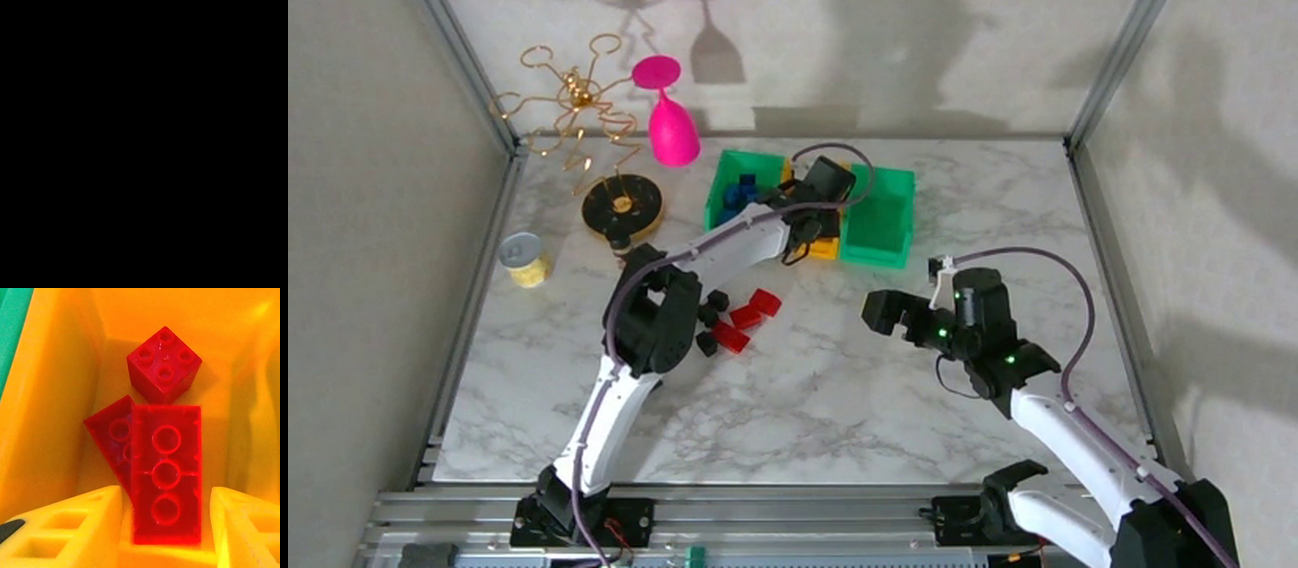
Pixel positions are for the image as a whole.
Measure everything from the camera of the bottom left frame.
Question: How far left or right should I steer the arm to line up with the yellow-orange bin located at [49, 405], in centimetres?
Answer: left: 5.1

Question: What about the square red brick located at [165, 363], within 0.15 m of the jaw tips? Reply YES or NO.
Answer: YES

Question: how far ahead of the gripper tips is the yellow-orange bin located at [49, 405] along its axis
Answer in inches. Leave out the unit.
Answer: 0.8

